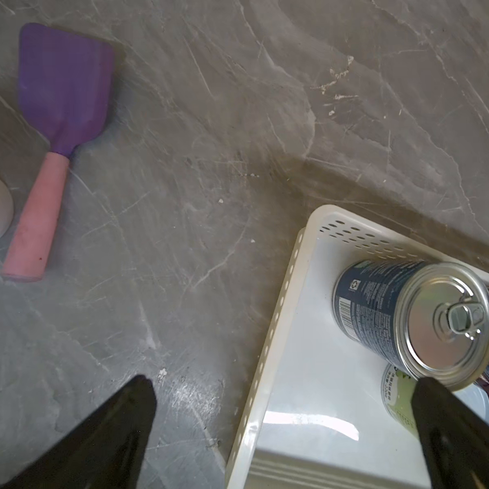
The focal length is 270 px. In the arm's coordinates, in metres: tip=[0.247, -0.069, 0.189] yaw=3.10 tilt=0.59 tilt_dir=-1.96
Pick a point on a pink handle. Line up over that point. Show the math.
Pink handle: at (31, 245)
Where the gripper would land: (237, 306)
Gap right in the image ≈ -0.164 m
Gap up in the image ≈ 0.054 m
Image right, in the arm's axes = (cos(yaw), sin(yaw)) = (cos(3.10), sin(3.10)) = (-0.999, 0.042)
Image up, in the arm's axes = (-sin(yaw), cos(yaw)) = (-0.042, -0.999)
Move = gap right × image right + gap up × image up = -0.164 × (-0.999, 0.042) + 0.054 × (-0.042, -0.999) = (0.162, -0.061) m
Goal = tip + move = (0.247, -0.069) + (0.162, -0.061) = (0.409, -0.130) m
Distance to move = √(0.162² + (-0.061)²) = 0.173 m
Lined up to begin with (within 0.02 m)? 0.173 ≥ 0.02, so no
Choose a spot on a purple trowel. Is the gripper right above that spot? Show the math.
Purple trowel: at (66, 63)
Where the gripper would land: (237, 306)
Gap right in the image ≈ -0.156 m
Gap up in the image ≈ 0.206 m
Image right, in the arm's axes = (cos(yaw), sin(yaw)) = (cos(3.10), sin(3.10)) = (-0.999, 0.042)
Image up, in the arm's axes = (-sin(yaw), cos(yaw)) = (-0.042, -0.999)
Move = gap right × image right + gap up × image up = -0.156 × (-0.999, 0.042) + 0.206 × (-0.042, -0.999) = (0.147, -0.212) m
Goal = tip + move = (0.247, -0.069) + (0.147, -0.212) = (0.394, -0.281) m
Distance to move = √(0.147² + (-0.212)²) = 0.258 m
Lined up (within 0.02 m)? 0.258 ≥ 0.02, so no
